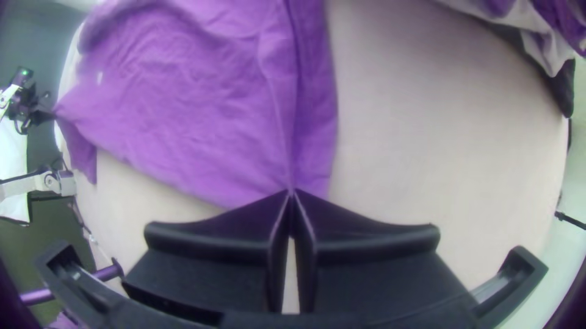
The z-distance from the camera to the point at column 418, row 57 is 124 millimetres.
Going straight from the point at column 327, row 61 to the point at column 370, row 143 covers 65 millimetres.
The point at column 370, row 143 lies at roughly 135 millimetres from the camera.
